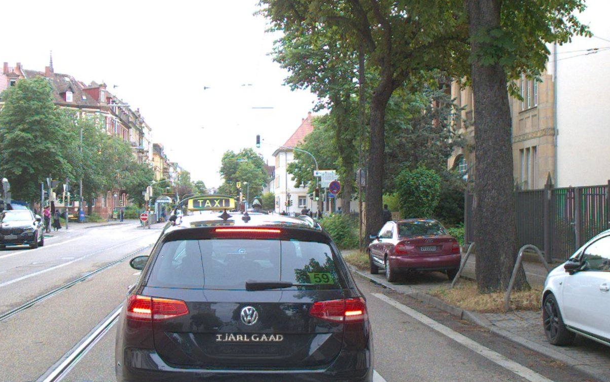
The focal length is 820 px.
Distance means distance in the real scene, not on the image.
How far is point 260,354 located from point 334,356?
519 millimetres

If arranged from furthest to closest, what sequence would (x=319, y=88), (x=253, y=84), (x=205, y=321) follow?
(x=319, y=88) → (x=253, y=84) → (x=205, y=321)

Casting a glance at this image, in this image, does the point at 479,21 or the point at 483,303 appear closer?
the point at 483,303

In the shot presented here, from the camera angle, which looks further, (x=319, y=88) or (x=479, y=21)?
(x=319, y=88)

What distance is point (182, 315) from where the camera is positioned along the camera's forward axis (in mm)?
4924

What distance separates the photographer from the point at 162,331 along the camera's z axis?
5011 mm

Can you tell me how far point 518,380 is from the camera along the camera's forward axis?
26.4ft

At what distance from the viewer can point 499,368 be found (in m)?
8.69

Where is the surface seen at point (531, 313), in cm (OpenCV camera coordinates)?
(341, 177, 1256)

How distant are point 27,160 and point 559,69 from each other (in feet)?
169

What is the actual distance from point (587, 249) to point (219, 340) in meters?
6.02

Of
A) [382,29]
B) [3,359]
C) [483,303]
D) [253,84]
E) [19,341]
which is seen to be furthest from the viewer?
[253,84]

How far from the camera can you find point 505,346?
10.2 metres

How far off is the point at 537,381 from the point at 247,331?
13.3ft

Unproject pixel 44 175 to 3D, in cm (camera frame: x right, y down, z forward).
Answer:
(-2438, -143, 7499)

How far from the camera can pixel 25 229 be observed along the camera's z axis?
3412cm

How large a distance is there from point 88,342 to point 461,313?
6.25 metres

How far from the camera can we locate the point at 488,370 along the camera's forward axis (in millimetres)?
8466

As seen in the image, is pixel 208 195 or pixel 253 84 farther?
pixel 253 84

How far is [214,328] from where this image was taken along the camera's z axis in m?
4.86

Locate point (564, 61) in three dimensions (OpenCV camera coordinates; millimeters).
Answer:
(11825, -5648, 38439)

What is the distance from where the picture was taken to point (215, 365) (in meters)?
4.81

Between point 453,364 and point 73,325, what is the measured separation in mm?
5072
